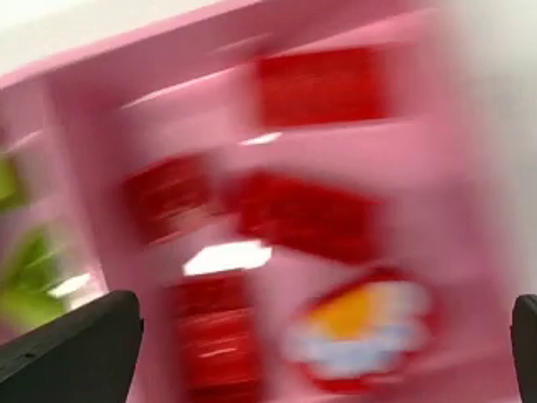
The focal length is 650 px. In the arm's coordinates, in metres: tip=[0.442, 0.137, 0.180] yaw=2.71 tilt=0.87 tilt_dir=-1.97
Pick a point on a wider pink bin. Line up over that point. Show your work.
Wider pink bin: pixel (86, 116)
Where the gripper would land: (349, 270)
Offset right in the picture ≈ -0.118 m
Offset up in the picture ≈ 0.069 m
Picture right, in the arm's axes = (cos(yaw), sin(yaw)) = (cos(2.71), sin(2.71)) = (-0.908, 0.418)
Picture up, in the arm's axes = (-sin(yaw), cos(yaw)) = (-0.418, -0.908)
Move = offset right × picture right + offset up × picture up = -0.118 × (-0.908, 0.418) + 0.069 × (-0.418, -0.908) = (0.078, -0.112) m
New position = tip + move = (0.442, 0.137) + (0.078, -0.112) = (0.520, 0.025) m
Distance to move = √(0.078² + (-0.112)²) = 0.136 m
Lined up to begin with (within 0.02 m)? 0.136 ≥ 0.02, so no
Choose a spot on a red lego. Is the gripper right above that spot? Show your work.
Red lego: pixel (327, 86)
Where the gripper would land: (349, 270)
Offset right in the picture ≈ -0.010 m
Offset up in the picture ≈ 0.080 m
Picture right, in the arm's axes = (cos(yaw), sin(yaw)) = (cos(2.71), sin(2.71)) = (-0.908, 0.418)
Picture up, in the arm's axes = (-sin(yaw), cos(yaw)) = (-0.418, -0.908)
Move = offset right × picture right + offset up × picture up = -0.010 × (-0.908, 0.418) + 0.080 × (-0.418, -0.908) = (-0.024, -0.077) m
New position = tip + move = (0.442, 0.137) + (-0.024, -0.077) = (0.418, 0.060) m
Distance to move = √((-0.024)² + (-0.077)²) = 0.081 m
Lined up (within 0.02 m)? 0.081 ≥ 0.02, so no
